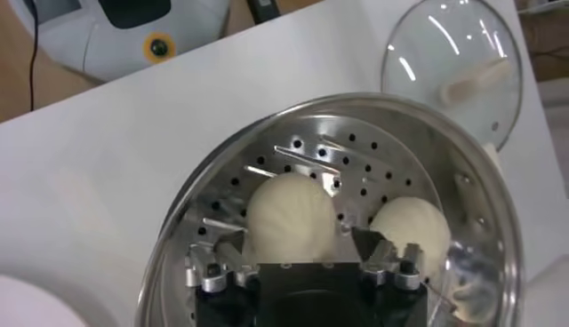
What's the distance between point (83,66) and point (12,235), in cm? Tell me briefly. That's roughly 64.1 centimetres.
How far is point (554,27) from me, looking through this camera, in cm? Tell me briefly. That's 119.8 centimetres.
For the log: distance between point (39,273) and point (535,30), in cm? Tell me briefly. I get 173.1 centimetres.
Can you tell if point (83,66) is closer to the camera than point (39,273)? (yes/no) no
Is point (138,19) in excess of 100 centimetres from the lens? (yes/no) no
